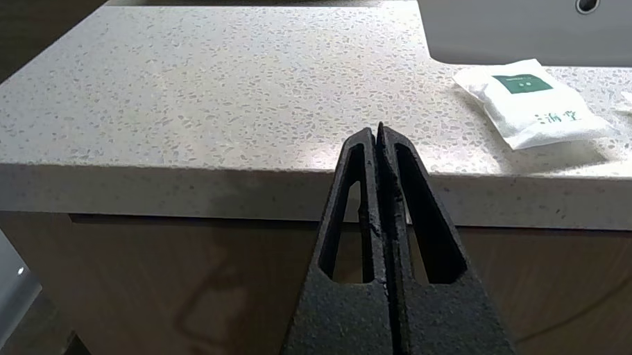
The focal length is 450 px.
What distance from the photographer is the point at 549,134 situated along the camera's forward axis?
237 mm

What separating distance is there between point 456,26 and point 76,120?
0.484m

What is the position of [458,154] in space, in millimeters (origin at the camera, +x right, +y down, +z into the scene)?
(78, -13, 243)

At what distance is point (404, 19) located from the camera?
0.381 meters

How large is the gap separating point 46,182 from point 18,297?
0.868 feet

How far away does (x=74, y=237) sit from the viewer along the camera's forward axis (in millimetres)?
299

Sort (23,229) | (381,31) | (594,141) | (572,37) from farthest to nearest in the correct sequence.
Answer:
(572,37) → (381,31) → (23,229) → (594,141)

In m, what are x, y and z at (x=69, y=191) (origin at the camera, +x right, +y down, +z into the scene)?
(-0.145, 0.008, 0.273)

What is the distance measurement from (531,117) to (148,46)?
294 mm

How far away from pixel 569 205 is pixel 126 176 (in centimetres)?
24.7

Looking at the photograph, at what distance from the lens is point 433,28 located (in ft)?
1.971

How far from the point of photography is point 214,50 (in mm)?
356

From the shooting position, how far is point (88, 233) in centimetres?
29.4

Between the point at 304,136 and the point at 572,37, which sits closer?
the point at 304,136

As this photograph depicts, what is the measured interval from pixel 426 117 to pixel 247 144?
108mm

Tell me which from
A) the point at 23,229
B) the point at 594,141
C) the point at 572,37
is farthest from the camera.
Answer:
the point at 572,37

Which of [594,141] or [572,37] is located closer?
[594,141]

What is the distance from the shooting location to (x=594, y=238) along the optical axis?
25.4cm

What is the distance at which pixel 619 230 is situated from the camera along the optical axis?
0.816 feet

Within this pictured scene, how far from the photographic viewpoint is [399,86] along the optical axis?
299 mm

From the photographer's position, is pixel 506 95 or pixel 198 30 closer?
pixel 506 95

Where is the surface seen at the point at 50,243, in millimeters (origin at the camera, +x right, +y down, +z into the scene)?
(-174, 43, 305)

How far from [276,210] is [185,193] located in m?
0.053
